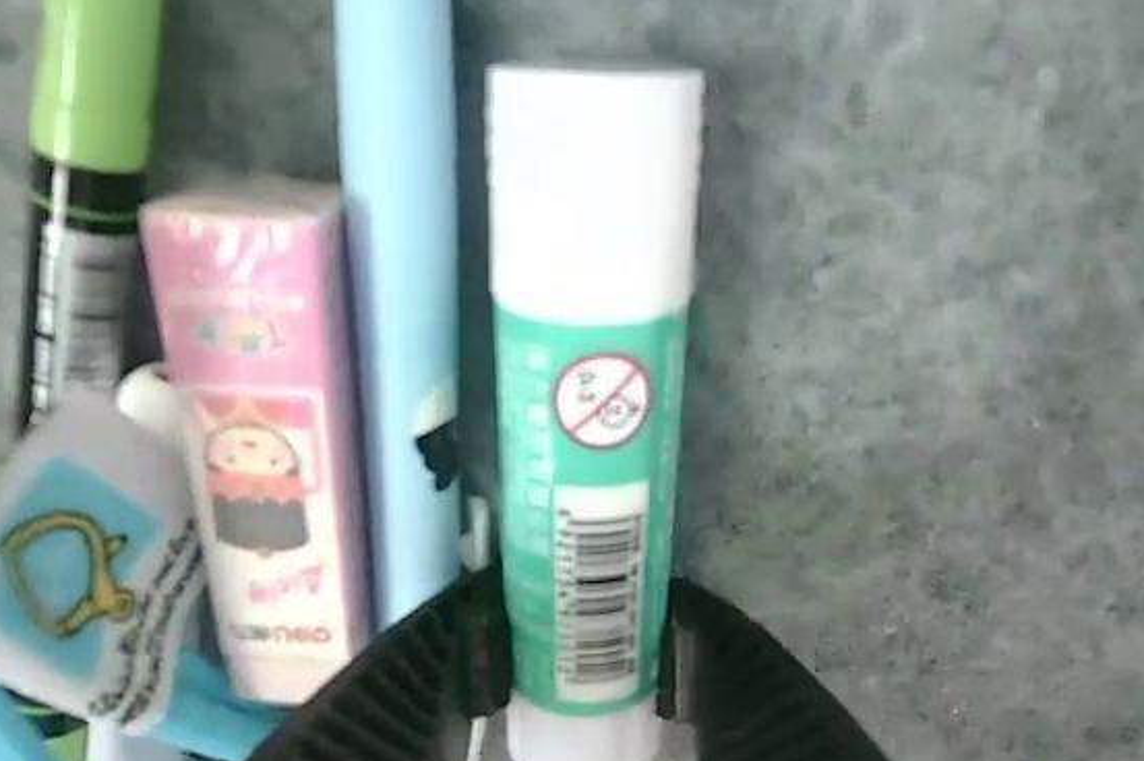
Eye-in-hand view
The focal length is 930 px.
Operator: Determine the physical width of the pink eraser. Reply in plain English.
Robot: A grasp on the pink eraser requires a jaw opening of about 0.017 m.
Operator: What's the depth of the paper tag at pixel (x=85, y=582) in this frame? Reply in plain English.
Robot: From where the picture was taken, the paper tag at pixel (x=85, y=582) is about 0.095 m away.
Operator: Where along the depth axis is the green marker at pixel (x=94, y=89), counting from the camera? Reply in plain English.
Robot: The green marker at pixel (x=94, y=89) sits 0.087 m from the camera.
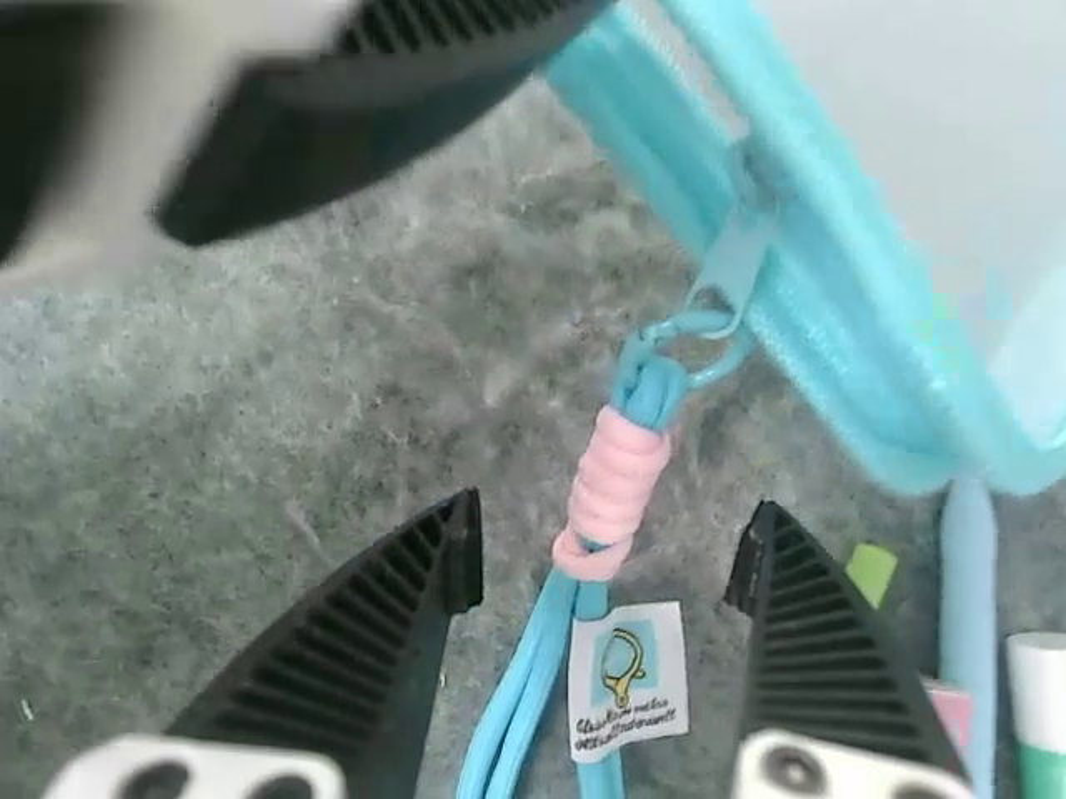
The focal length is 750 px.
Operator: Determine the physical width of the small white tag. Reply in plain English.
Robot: A grasp on the small white tag requires a jaw opening of about 0.026 m.
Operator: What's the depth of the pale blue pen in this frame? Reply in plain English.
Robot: From where the picture was taken, the pale blue pen is about 0.171 m away.
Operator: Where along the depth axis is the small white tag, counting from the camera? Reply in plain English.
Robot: The small white tag sits 0.170 m from the camera.
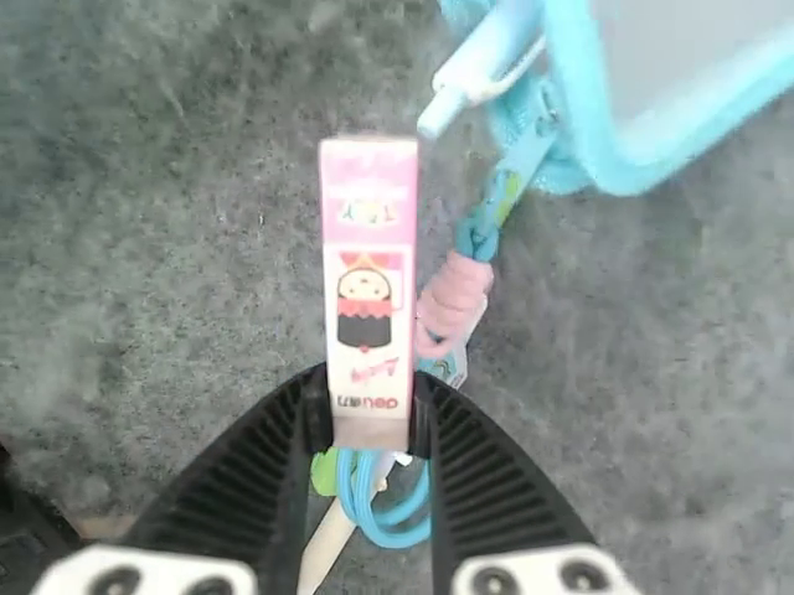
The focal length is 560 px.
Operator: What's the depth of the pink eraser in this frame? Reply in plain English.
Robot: From where the picture was taken, the pink eraser is about 0.094 m away.
